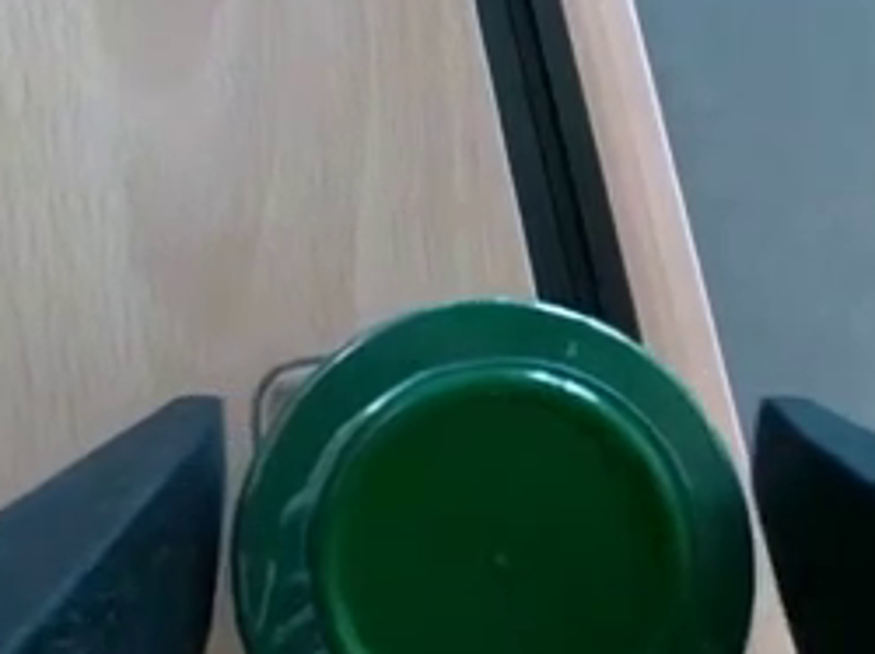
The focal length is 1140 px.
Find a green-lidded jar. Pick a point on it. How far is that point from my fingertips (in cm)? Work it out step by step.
Where the fingertips would meet: pixel (498, 442), depth ~ 10.9 cm
Green-lidded jar: pixel (495, 575), depth ~ 9.4 cm
Ahead = object depth - fingertip depth = 9.4 - 10.9 = -1.5 cm
Right of the fingertips ~ -0.2 cm
Down from the fingertips ~ 0.9 cm
Distance = sqrt(ahead**2 + right**2 + down**2) = sqrt((-1.5)**2 + (-0.2)**2 + 0.9**2) = 1.8 cm
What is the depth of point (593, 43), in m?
0.252
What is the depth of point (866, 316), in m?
1.089
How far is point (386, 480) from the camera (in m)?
0.095
